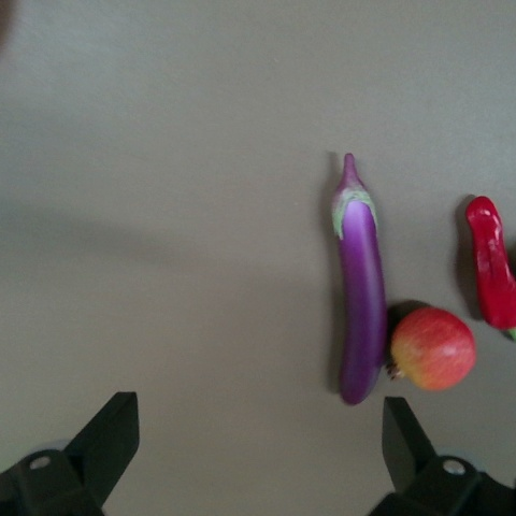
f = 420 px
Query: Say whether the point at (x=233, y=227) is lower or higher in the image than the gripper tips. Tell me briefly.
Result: The point at (x=233, y=227) is higher in the image.
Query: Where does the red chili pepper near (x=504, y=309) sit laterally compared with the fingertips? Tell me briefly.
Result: Something like 21.9cm right.
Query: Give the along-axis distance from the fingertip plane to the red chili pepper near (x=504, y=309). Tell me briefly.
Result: 23.5cm or so.
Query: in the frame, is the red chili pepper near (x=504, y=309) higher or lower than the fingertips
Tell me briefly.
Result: In the frame, the red chili pepper near (x=504, y=309) appears higher than the fingertips.
